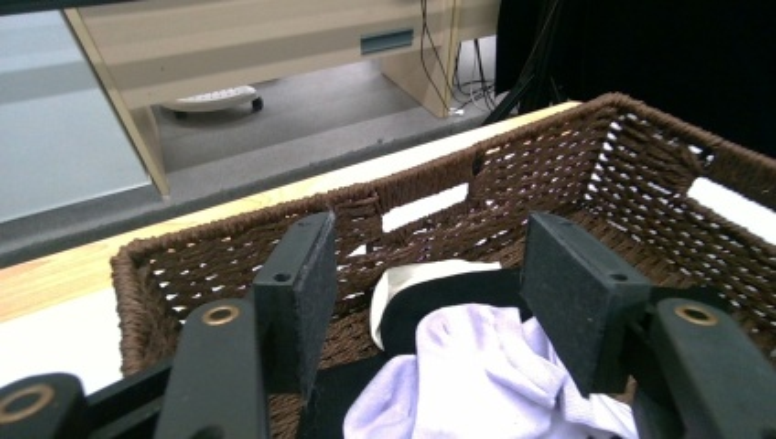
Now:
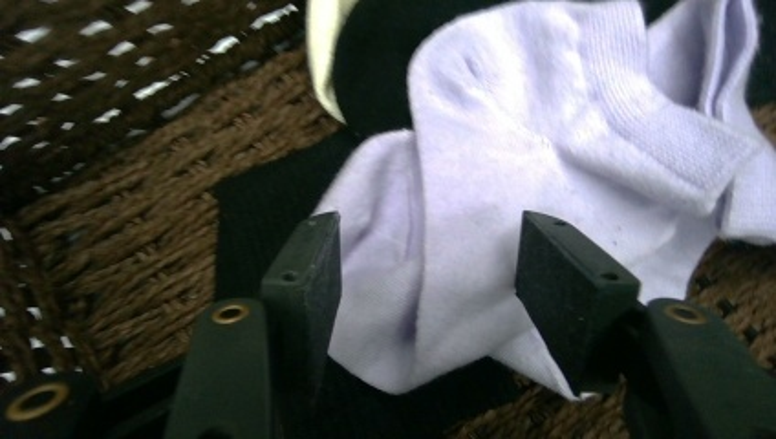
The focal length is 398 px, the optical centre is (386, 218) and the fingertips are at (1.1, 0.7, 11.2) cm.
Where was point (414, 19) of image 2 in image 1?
[421, 305]
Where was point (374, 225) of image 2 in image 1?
[391, 403]
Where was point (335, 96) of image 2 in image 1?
[380, 336]
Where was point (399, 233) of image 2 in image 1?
[405, 408]
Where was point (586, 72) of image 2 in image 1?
[497, 337]
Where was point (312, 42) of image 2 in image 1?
[372, 310]
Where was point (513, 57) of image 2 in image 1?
[465, 327]
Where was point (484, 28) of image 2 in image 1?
[452, 313]
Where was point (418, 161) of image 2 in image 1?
[417, 371]
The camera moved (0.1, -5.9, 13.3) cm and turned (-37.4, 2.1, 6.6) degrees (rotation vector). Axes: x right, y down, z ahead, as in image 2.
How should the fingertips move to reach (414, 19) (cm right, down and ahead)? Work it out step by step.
Same point in image 1: (421, 305)
Lens distortion: small, but the point shifts too little to triangulate reliably
Depth by eye ≈ 13.2 cm
Right of the camera = (x - centre x) · depth / focal length = (414 - 386) · 13.2 / 398 = 0.9 cm
Down from the camera = (y - centre y) · depth / focal length = (19 - 218) · 13.2 / 398 = -6.6 cm
Offset = (right, down, depth) - fingertips = (0.9, -6.6, 13.2) - (1.1, 0.7, 11.2) = (-0.2, -7.3, 2.0) cm
Would the fingertips close on that exact spot? no
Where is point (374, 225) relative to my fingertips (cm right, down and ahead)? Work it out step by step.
Same point in image 1: (391, 403)
Lens distortion: small
With the camera's turn undone = (391, 403) rotated by (37.4, -2.1, -6.6) degrees = (381, 130)
Shift in y = 130 - 225 = -95 px
Pixels from centre = 130 - 218 = -88 px
Depth = (focal length · move down - pixels from centre · move ahead) / shift = (398 · (-5.9) - (-88) · 13.3) / (-95) = (-2348.2 - (-1170.4)) / (-95) = -1177.8 / (-95) = 12.4 cm
Right of the camera = (x - centre x) · depth / focal length = (374 - 386) · 12.4 / 398 = -0.4 cm
Down from the camera = (y - centre y) · depth / focal length = (225 - 218) · 12.4 / 398 = 0.2 cm
Offset = (right, down, depth) - fingertips = (-0.4, 0.2, 12.4) - (1.1, 0.7, 11.2) = (-1.5, -0.5, 1.2) cm
Would the fingertips close on that exact spot? maybe
